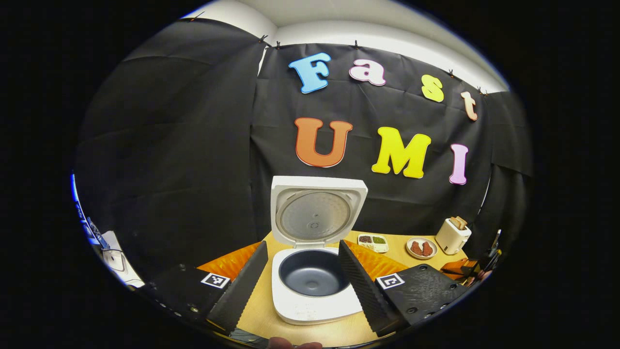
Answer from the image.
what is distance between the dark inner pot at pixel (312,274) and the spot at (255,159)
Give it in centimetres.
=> 74.1 centimeters
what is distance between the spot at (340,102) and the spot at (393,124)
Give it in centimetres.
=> 32.8 centimeters
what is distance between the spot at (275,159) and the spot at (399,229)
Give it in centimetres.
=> 90.6 centimeters
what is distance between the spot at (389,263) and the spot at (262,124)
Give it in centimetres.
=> 90.8 centimeters
